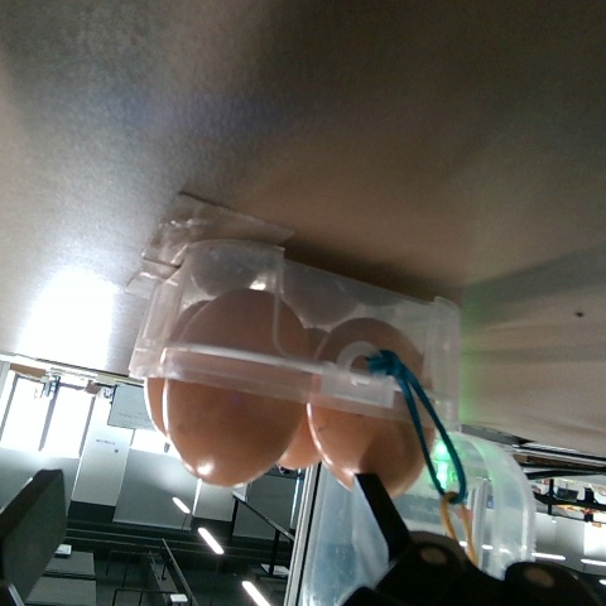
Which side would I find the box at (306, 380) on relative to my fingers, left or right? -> Right, that's it.
